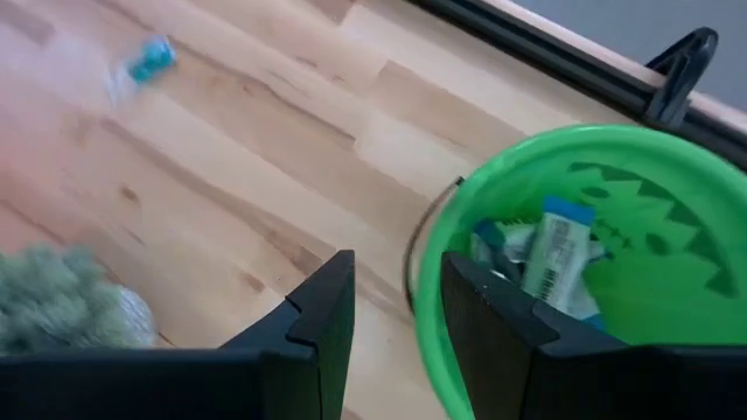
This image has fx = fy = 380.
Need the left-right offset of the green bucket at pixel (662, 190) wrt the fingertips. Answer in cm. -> 13.9 cm right
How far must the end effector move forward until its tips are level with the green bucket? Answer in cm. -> 9.0 cm
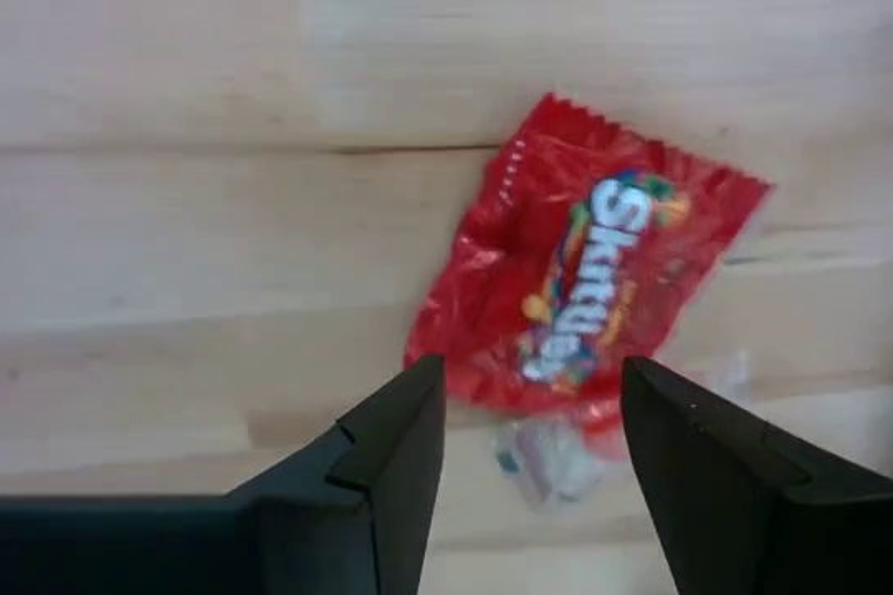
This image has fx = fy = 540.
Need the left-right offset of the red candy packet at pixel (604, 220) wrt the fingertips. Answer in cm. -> 1.4 cm right
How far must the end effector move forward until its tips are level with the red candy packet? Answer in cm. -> 2.9 cm
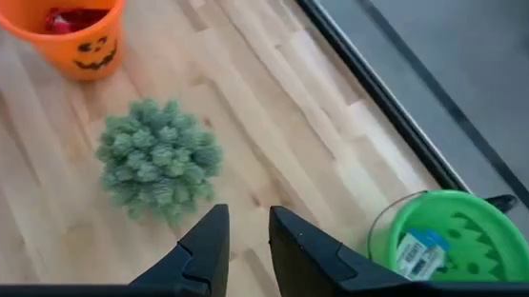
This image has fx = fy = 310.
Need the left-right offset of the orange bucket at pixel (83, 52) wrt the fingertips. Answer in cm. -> 20.1 cm left
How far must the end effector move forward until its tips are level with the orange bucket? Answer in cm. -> 34.0 cm
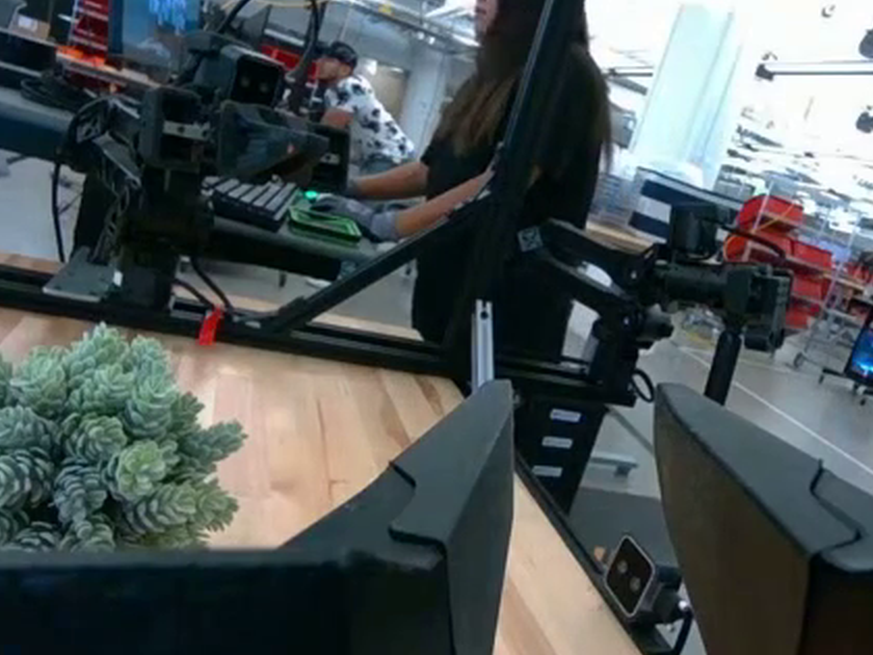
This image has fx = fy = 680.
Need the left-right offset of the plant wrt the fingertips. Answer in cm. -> 20.4 cm left
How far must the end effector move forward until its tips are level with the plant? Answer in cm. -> 13.5 cm
